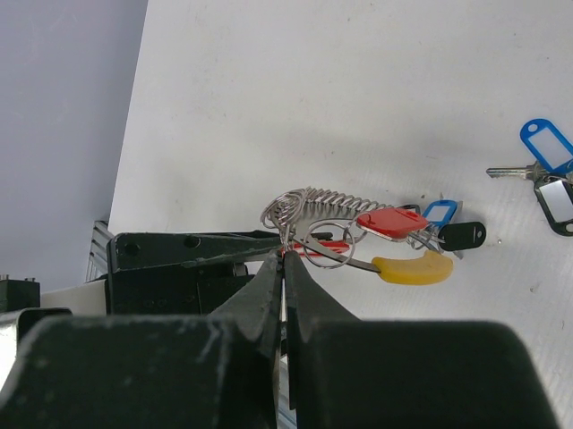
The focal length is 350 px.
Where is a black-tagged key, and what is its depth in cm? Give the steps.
Location: (464, 236)
Edge pixels: (461, 222), (463, 249)
Size in pixels = √((463 − 461)² + (249 − 222)²) = 27 px
True size ≈ 2.2 cm
Depth = focal length × true size ÷ size in pixels = 350 × 2.2 ÷ 27 = 28.5 cm
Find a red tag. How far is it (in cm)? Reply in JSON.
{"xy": [395, 223], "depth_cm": 19.9}
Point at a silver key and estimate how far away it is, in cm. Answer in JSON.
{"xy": [532, 172], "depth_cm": 26.8}
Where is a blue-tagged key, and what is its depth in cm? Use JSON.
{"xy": [440, 212], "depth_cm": 28.6}
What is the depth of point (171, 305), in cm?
21.0
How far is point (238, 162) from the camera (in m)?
0.477
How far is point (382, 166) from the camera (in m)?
0.347
